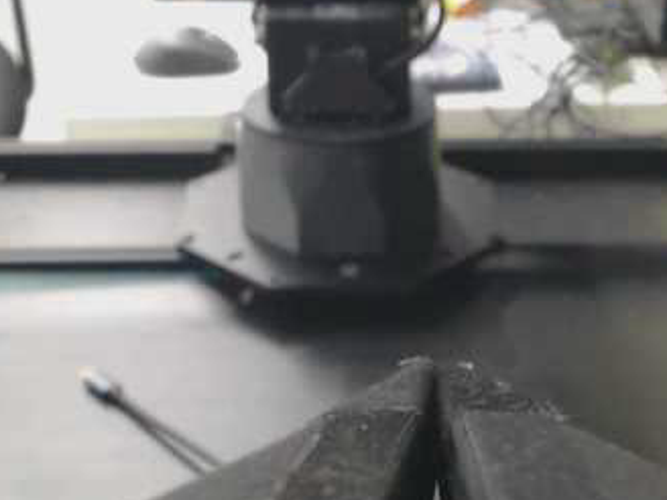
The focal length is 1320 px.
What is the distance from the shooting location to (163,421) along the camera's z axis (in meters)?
0.555

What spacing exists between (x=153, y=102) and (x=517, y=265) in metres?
0.421

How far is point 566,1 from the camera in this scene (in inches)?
47.48

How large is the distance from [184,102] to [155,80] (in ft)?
0.178

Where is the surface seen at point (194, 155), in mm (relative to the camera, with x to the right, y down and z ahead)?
(-81, -55, 784)

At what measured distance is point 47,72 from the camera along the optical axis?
2.379 meters

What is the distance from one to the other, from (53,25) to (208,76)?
1623mm

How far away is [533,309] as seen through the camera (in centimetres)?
63.3

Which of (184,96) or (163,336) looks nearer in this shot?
(163,336)

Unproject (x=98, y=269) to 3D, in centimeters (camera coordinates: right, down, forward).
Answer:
(-11.7, 1.0, 67.3)

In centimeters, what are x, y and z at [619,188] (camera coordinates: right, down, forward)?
(16.4, -3.6, 75.4)

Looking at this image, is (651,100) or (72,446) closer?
(72,446)

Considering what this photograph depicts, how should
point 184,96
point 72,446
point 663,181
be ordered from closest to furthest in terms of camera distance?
1. point 72,446
2. point 663,181
3. point 184,96

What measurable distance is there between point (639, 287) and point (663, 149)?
142 mm

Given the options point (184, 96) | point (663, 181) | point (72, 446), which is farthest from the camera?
point (184, 96)

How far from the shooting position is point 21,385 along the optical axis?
578mm

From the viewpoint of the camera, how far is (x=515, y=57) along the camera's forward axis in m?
1.069

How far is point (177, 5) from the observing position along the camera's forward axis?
1232mm

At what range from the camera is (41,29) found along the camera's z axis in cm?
258.1

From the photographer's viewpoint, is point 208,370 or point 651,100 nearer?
point 208,370

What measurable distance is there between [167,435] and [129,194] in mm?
246

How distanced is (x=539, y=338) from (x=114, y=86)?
1.724 feet

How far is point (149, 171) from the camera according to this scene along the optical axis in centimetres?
78.5
